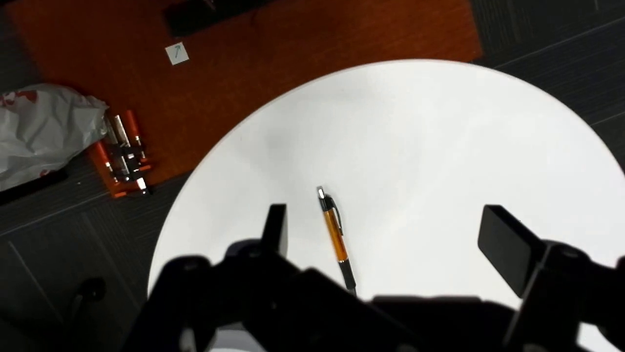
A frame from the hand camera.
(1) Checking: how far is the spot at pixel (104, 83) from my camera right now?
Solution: around 38.1 inches
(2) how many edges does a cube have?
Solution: 12 edges
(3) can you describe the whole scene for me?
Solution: a round white table takes up most of the view, with an orange and black pen lying on it and black gripper parts along the bottom edge. behind it there's a reddish-brown wooden surface with a small white square on it. off to the left there's a whitish plastic bag next to some orange and metal items, and the floor is dark.
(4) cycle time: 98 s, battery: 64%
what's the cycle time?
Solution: 98 s
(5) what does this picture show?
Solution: it shows a pen on a round white table, seen from above with a black gripper in the foreground.
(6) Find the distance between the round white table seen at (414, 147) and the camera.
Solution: around 15.1 inches
